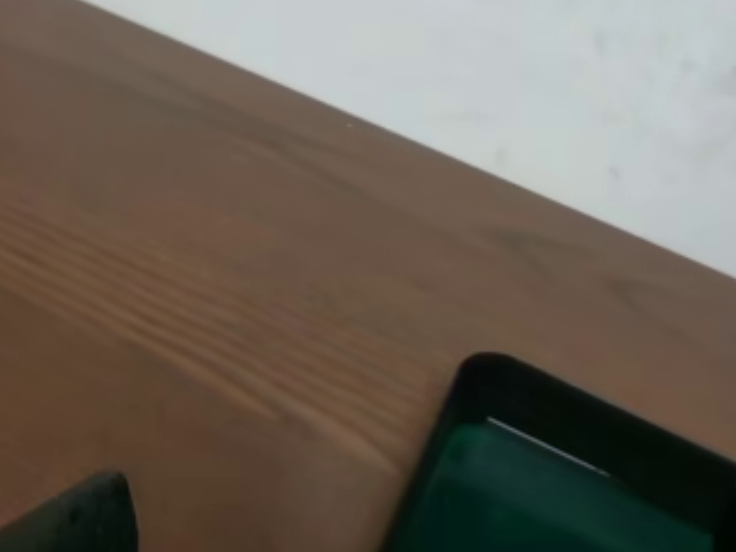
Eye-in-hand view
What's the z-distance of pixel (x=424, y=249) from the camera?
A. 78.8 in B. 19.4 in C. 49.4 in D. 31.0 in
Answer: B.
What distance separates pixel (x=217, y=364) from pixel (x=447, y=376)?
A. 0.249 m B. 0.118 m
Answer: B.
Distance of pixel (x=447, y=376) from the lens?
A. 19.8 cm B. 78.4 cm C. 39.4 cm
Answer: C.
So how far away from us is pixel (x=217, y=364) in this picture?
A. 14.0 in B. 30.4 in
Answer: A.
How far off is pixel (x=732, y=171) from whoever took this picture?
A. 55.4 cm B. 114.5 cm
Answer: A.
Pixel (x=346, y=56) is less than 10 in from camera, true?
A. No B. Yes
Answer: A.
